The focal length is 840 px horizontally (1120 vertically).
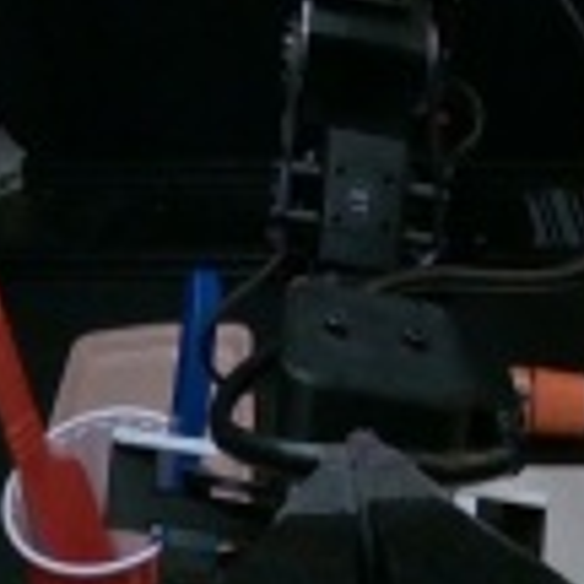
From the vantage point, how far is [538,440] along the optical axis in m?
0.570

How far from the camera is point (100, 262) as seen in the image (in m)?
0.815

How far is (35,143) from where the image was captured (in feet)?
3.151

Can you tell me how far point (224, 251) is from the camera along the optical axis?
81.6 centimetres

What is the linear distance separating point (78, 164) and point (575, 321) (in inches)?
22.49

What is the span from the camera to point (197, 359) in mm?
387

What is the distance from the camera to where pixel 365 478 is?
120 millimetres

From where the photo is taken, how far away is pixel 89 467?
438 millimetres

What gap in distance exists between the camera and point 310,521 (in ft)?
0.365

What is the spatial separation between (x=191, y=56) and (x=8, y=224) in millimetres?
240

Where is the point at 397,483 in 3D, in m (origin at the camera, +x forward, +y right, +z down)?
(0.116, 0.015, 0.020)

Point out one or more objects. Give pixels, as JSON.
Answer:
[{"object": "red knife", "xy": [8, 375]}]

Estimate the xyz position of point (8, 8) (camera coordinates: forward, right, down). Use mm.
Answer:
(911, -303, -227)

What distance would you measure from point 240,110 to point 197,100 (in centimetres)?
4.9
